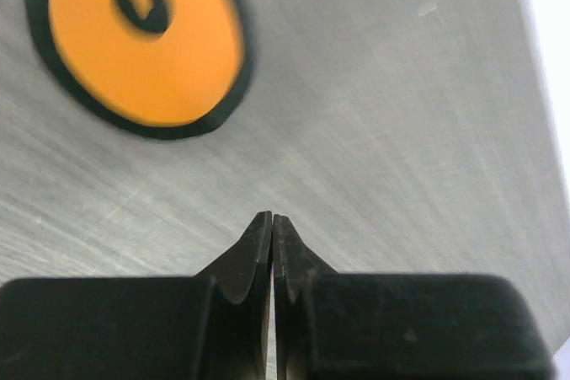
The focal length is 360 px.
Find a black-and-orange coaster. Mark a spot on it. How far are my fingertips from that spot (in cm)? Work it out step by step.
Where the fingertips would meet: at (269, 223), depth ≈ 14.9 cm
Black-and-orange coaster: at (141, 36), depth ≈ 13.6 cm
Ahead = object depth - fingertip depth = 13.6 - 14.9 = -1.3 cm
Right of the fingertips ≈ -4.8 cm
Down from the fingertips ≈ -7.2 cm
Distance = √(ahead² + right² + down²) = √((-1.3)² + (-4.8)² + (-7.2)²) = 8.8 cm
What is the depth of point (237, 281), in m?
0.078
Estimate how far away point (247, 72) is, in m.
0.161
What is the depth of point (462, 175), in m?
0.271
